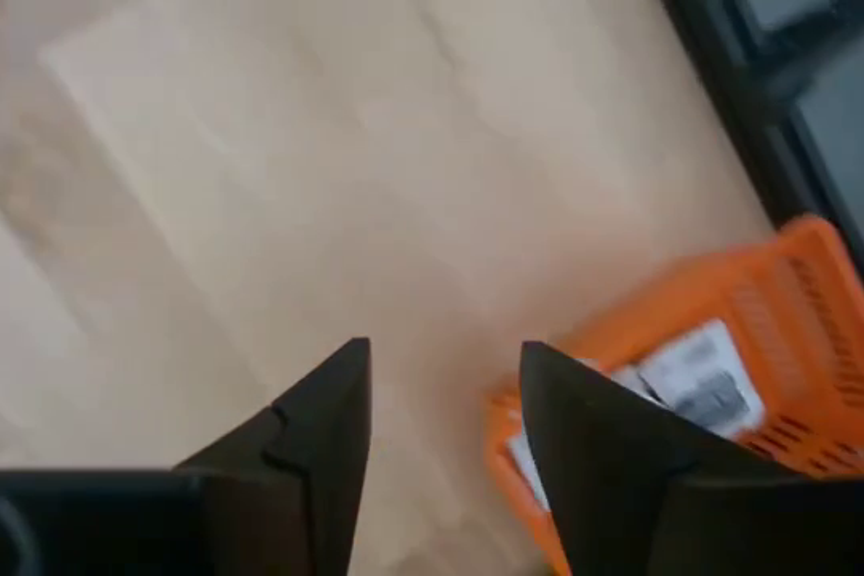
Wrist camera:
Along where the gripper points, the separation between its tips and the orange basket at 780,288 is 10.7 cm.
The off-center distance of the orange basket at 780,288 from the gripper centerline is 15.0 cm to the right.
